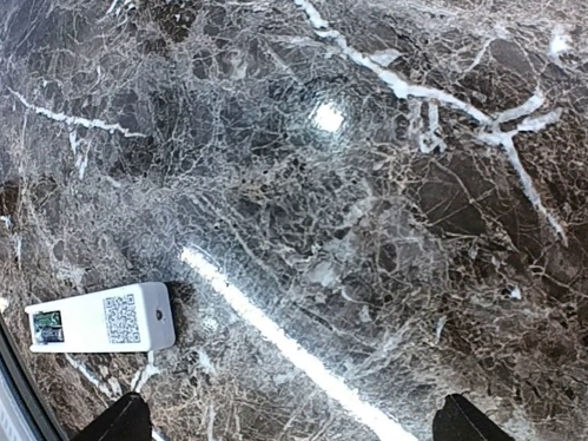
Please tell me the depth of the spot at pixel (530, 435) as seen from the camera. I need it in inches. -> 4.8 in
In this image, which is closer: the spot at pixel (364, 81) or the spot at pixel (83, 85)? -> The spot at pixel (364, 81)
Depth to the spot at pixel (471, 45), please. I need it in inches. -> 5.6 in
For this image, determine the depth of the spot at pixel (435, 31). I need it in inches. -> 5.9 in
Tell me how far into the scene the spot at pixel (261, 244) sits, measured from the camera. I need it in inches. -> 7.2 in
